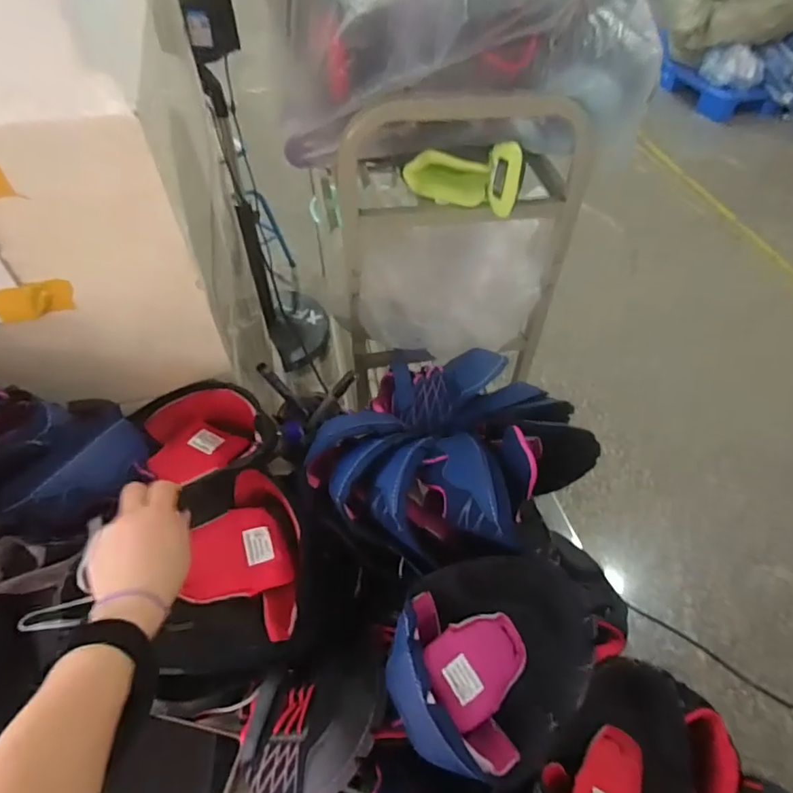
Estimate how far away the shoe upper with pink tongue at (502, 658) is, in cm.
45.1
